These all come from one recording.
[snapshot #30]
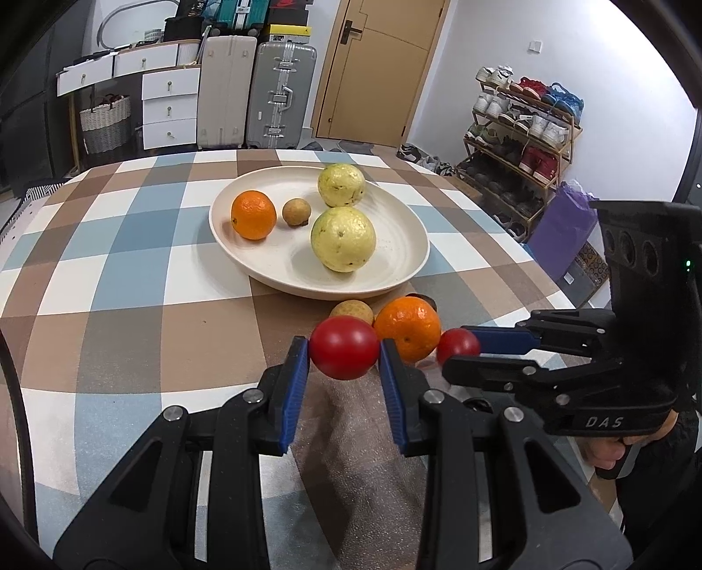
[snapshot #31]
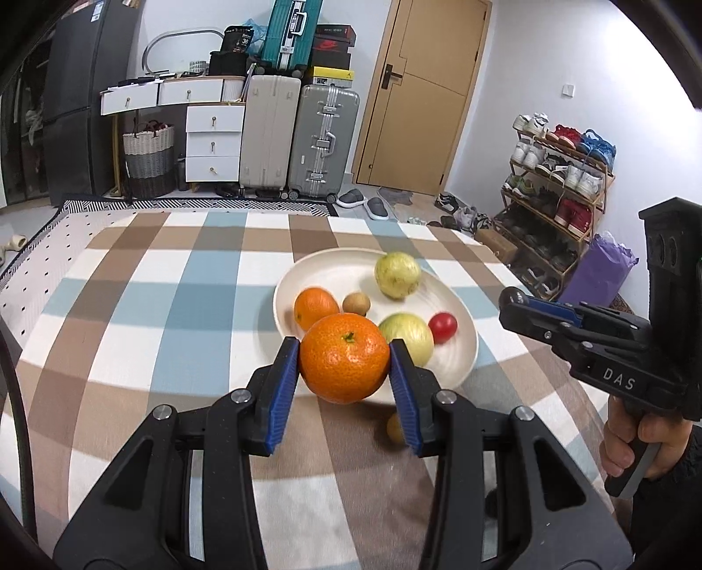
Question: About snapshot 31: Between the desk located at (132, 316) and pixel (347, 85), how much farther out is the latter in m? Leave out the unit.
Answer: 1.179

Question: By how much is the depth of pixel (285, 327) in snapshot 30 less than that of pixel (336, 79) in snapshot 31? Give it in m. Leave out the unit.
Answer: 1.164

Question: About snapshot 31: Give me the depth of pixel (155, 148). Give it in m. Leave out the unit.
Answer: 1.246

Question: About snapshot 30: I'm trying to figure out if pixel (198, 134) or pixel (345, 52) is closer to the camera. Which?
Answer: pixel (198, 134)

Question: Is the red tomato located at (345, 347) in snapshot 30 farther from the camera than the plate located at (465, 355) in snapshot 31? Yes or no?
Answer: No.

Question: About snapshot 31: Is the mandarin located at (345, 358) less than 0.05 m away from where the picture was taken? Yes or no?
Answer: No.

